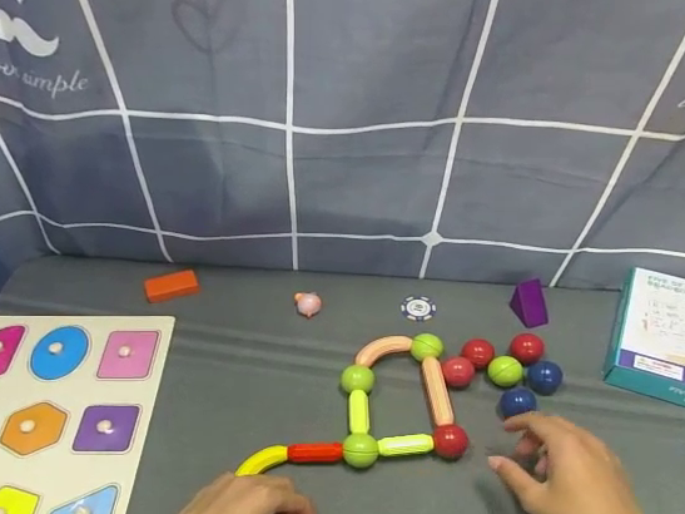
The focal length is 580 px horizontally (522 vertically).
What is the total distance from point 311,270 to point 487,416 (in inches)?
11.56

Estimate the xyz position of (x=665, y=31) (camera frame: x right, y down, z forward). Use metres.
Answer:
(0.251, -0.191, 0.479)

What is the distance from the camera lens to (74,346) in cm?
62.5

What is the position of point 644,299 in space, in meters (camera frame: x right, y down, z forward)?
(0.336, 0.054, 0.644)

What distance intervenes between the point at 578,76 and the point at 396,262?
0.960 ft

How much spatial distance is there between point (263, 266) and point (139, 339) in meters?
0.180

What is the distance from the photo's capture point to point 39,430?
1.795ft

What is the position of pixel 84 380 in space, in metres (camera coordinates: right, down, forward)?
(-0.272, 0.144, 0.596)

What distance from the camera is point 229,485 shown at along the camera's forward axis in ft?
1.422

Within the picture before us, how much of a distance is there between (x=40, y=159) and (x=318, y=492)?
18.46 inches

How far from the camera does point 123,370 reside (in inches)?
23.81

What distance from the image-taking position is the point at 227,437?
0.540 meters

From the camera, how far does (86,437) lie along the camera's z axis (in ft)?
1.774

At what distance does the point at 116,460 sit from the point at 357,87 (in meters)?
0.433

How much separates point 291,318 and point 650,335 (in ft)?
1.272

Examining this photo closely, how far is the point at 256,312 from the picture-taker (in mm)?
671

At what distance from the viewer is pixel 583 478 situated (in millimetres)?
406

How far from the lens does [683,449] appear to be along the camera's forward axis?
529 millimetres
